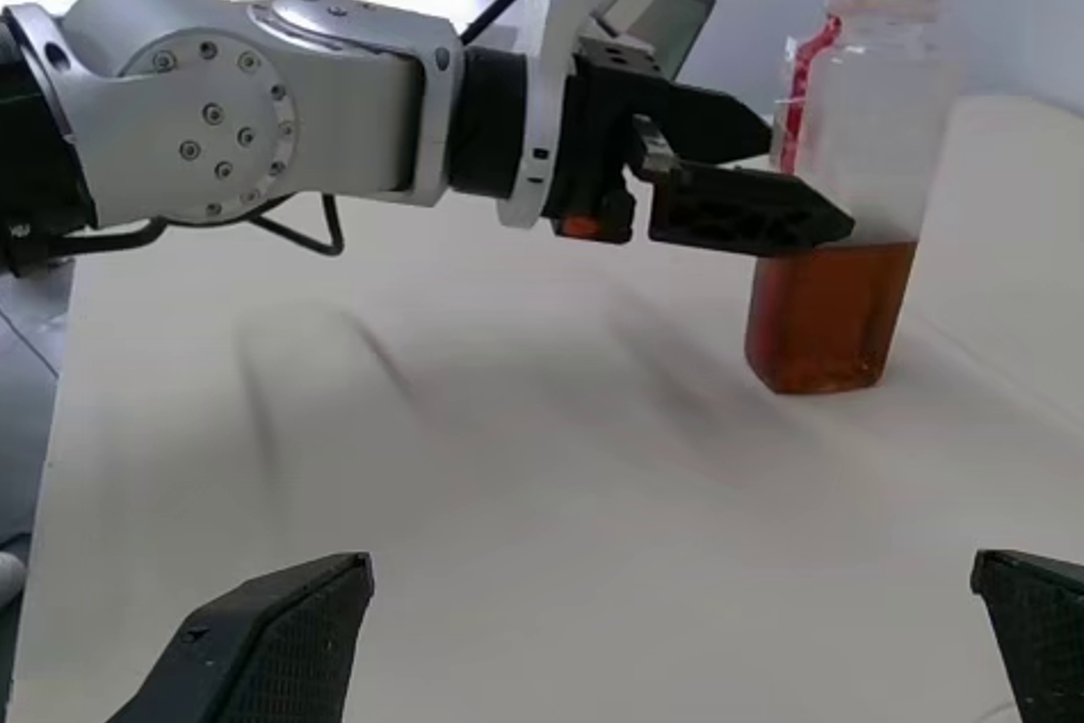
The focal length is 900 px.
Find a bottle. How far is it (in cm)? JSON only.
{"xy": [886, 80], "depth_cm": 30.2}
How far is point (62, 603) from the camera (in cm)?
27.0
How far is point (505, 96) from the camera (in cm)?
29.1
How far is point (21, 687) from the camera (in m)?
0.246
